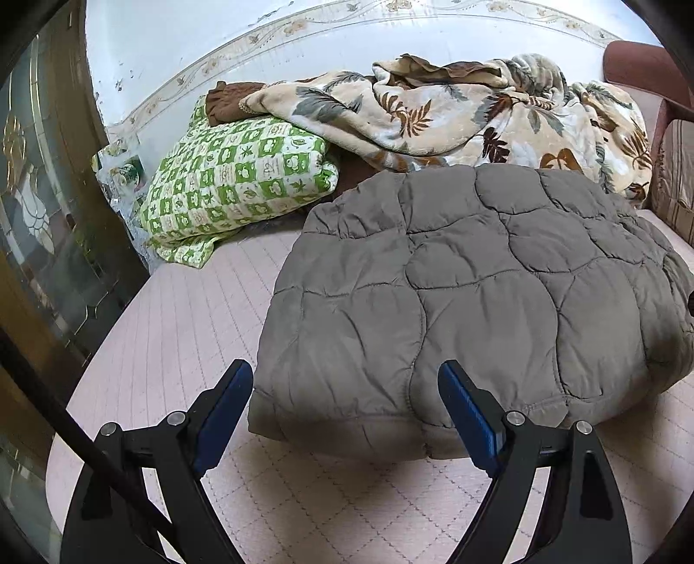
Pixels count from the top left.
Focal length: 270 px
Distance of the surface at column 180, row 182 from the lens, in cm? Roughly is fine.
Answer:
46 centimeters
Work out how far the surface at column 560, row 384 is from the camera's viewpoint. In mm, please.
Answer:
115 millimeters
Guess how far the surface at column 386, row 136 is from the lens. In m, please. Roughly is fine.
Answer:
0.39 meters
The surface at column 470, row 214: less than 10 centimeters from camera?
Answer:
no
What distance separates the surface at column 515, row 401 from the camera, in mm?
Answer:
121 millimeters
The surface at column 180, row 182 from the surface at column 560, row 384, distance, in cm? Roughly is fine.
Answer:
66 centimeters
